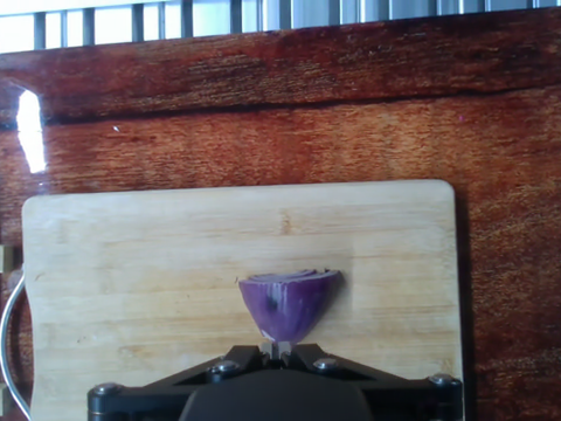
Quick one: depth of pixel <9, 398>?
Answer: 424 mm
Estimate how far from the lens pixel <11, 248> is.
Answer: 424 mm
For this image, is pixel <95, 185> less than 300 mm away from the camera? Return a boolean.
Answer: false
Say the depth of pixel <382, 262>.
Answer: 407 mm
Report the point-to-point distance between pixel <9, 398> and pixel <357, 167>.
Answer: 331 mm
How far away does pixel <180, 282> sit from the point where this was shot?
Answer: 409 mm
